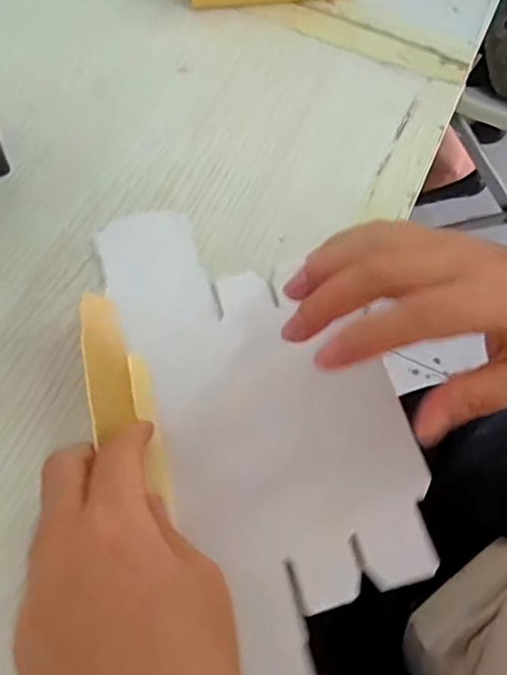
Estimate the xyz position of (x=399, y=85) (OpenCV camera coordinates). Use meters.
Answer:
(0.091, -0.159, 0.362)

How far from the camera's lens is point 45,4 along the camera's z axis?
37.8 centimetres

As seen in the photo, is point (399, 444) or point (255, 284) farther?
point (255, 284)

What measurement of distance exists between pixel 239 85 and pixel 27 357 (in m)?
0.205

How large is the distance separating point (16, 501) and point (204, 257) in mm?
145

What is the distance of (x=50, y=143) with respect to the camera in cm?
34.1

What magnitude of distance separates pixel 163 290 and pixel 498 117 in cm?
62.5

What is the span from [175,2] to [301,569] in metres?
0.348

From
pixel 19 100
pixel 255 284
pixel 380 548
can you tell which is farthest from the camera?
pixel 19 100

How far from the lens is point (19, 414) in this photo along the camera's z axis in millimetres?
291

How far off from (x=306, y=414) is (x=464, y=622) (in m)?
0.181

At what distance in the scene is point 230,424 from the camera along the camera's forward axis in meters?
0.282

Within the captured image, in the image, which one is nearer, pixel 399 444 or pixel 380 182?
pixel 399 444

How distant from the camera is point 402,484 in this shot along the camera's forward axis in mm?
268

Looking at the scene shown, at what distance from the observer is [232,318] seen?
0.997 ft

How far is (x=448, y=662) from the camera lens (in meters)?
0.352

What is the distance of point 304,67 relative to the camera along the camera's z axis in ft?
1.199

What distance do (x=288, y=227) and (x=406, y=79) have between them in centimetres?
13.4

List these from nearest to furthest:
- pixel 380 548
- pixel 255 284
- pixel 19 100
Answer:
pixel 380 548 < pixel 255 284 < pixel 19 100

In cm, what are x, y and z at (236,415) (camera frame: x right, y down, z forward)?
(-0.8, 3.5, 28.3)

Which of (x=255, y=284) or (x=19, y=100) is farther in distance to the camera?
(x=19, y=100)

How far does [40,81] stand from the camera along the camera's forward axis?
35.5 cm

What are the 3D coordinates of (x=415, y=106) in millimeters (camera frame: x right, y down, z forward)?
(100, -144, 358)
